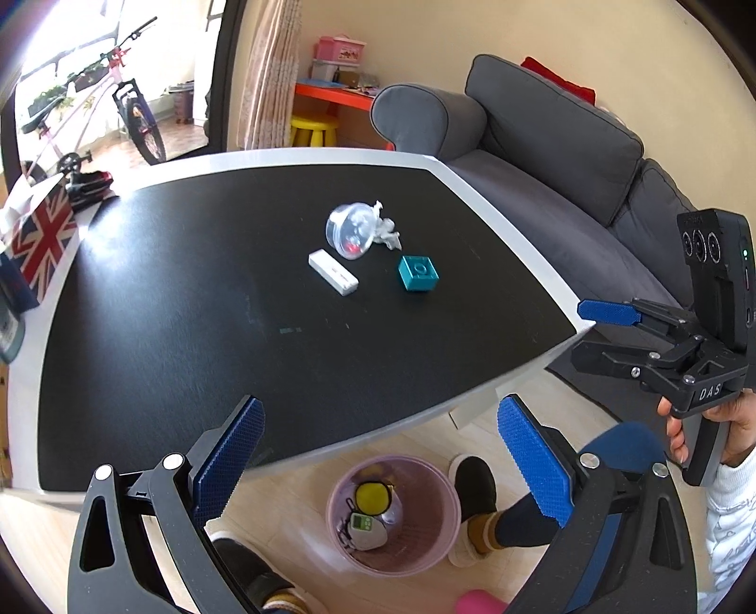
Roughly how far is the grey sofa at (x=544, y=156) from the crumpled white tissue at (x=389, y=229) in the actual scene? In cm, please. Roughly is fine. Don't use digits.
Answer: ninety-eight centimetres
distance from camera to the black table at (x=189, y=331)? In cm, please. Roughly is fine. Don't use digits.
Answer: twenty-one centimetres
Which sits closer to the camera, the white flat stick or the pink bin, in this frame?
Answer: the white flat stick
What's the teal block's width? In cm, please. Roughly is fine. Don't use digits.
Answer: four centimetres
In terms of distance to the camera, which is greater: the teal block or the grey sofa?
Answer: the grey sofa
